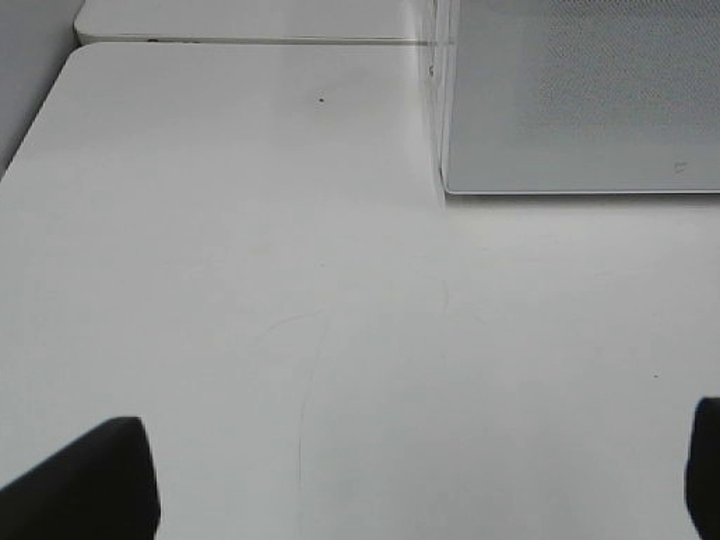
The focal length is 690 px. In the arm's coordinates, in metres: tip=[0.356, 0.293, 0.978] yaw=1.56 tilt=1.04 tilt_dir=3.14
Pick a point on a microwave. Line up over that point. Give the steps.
Microwave: at (564, 97)
Where the gripper would land: below the picture
Error right in the picture ≈ 0.098 m
Error up in the picture ≈ 0.353 m
Picture right, in the arm's axes = (cos(yaw), sin(yaw)) = (cos(1.56), sin(1.56)) = (0.011, 1.000)
Picture up, in the arm's axes = (-sin(yaw), cos(yaw)) = (-1.000, 0.011)
Move = error right × picture right + error up × picture up = 0.098 × (0.011, 1.000) + 0.353 × (-1.000, 0.011) = (-0.352, 0.102) m
Target = tip + move = (0.356, 0.293) + (-0.352, 0.102) = (0.004, 0.395) m
Distance to move = √((-0.352)² + 0.102²) = 0.366 m
Lined up before moving (within 0.02 m)? 0.366 ≥ 0.02, so no
